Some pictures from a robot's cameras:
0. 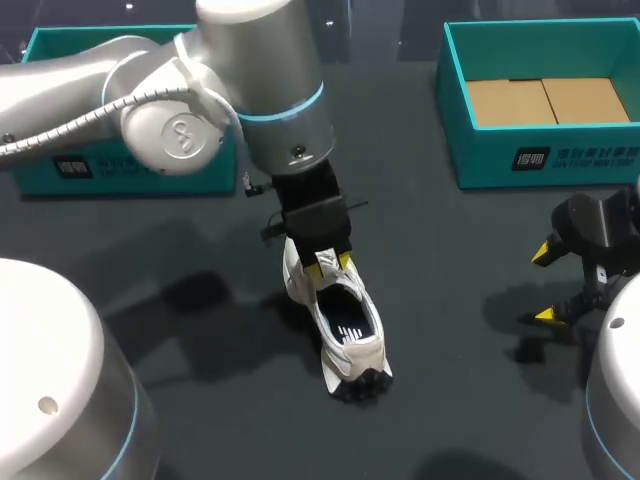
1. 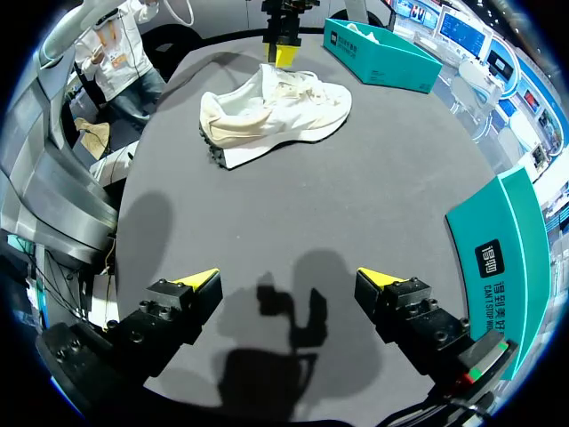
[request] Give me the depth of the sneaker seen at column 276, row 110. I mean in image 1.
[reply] approximately 24.6cm
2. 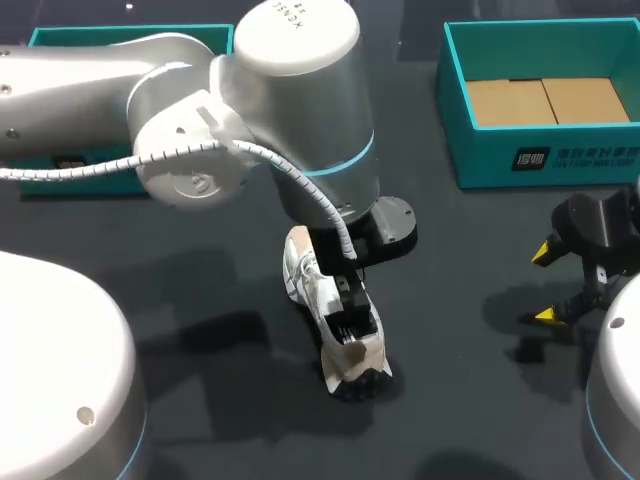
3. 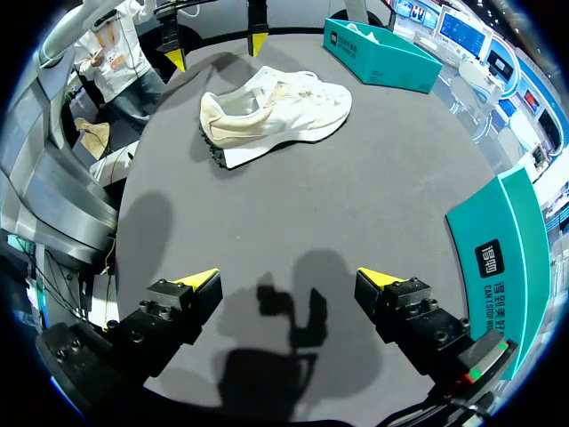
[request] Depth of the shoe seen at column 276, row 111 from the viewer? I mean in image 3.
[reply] approximately 24.6cm
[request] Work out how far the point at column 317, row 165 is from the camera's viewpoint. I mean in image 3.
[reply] approximately 30.0cm
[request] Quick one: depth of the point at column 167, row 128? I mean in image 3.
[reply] approximately 35.6cm
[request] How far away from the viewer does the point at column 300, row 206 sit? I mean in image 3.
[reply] approximately 27.0cm
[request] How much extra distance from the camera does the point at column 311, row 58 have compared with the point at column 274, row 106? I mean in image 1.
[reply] approximately 26.3cm
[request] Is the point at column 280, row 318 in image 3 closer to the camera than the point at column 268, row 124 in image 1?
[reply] yes
